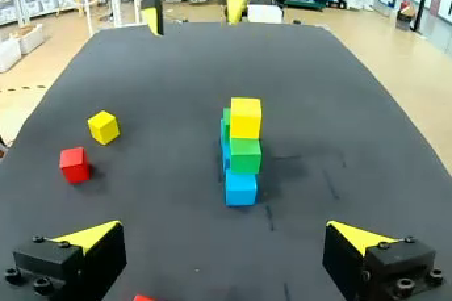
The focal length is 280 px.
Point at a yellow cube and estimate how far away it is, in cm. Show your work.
Position in the image: (245, 121)
Edge pixels: (246, 99), (246, 137)
Apparent span = 137 - 99 = 38 px
Actual span ≈ 3.9 cm
Distance = focal length × actual span / apparent span = 280 × 3.9 / 38 = 28.7 cm
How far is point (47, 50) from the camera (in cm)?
242.5
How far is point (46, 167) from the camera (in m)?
0.315
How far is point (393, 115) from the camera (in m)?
0.438
